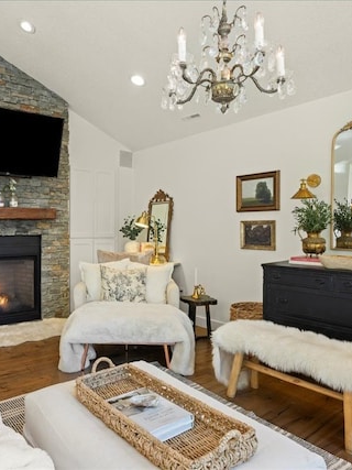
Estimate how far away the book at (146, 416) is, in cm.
146.6
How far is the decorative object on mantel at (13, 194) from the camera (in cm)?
440.2
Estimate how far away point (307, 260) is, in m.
2.893
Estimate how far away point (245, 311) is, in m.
3.496
